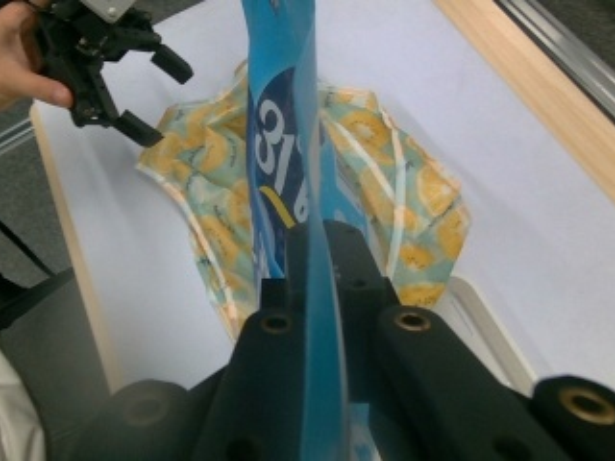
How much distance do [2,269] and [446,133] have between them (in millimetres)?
1333

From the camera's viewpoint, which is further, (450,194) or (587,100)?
(587,100)

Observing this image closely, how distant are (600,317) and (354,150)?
266mm

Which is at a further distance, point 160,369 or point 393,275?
point 160,369

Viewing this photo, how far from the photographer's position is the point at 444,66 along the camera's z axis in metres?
0.482

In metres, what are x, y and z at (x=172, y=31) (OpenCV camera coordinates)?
(-0.180, -0.265, 0.543)

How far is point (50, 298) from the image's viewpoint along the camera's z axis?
56.8 cm

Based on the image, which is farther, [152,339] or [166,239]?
[166,239]

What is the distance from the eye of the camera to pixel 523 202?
1.383ft

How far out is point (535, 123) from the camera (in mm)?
447

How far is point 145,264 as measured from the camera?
0.442m

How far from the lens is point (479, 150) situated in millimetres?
444

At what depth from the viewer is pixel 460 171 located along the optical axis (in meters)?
0.438

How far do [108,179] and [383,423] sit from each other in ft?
1.598

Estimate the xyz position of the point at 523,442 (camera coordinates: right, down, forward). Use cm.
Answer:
(2.5, 2.5, 5.0)

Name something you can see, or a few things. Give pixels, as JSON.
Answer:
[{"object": "pouch", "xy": [281, 123]}]

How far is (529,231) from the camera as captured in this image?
41.2 cm

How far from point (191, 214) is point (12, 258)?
1.133 m
